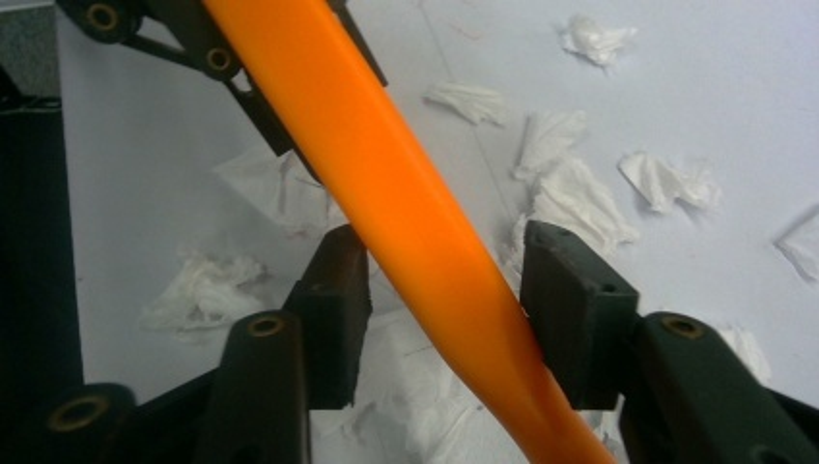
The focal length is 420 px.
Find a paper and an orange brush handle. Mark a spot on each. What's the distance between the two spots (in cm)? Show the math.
Paper: pixel (474, 101), depth ~ 23.3 cm
Orange brush handle: pixel (308, 68), depth ~ 7.8 cm
Offset in the image plane ~ 6.9 cm
Depth offset = 23.3 - 7.8 = 15.5 cm
Straight-line distance = sqrt(offset in the image plane**2 + depth offset**2) = sqrt(6.9**2 + 15.5**2) = 17.0 cm
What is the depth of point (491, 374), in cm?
8.8
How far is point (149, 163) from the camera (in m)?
0.203
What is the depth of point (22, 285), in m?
0.182
